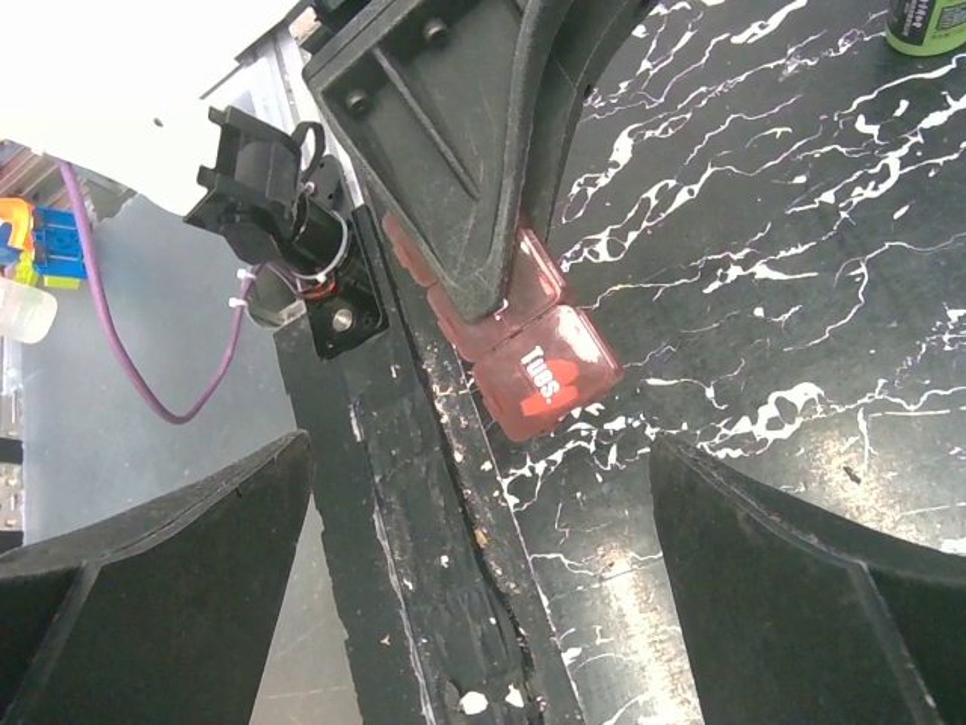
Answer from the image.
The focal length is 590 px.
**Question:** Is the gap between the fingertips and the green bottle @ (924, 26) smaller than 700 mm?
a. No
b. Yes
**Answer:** b

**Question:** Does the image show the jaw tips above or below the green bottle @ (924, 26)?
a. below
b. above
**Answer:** a

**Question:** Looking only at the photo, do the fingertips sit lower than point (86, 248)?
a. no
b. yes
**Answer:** b

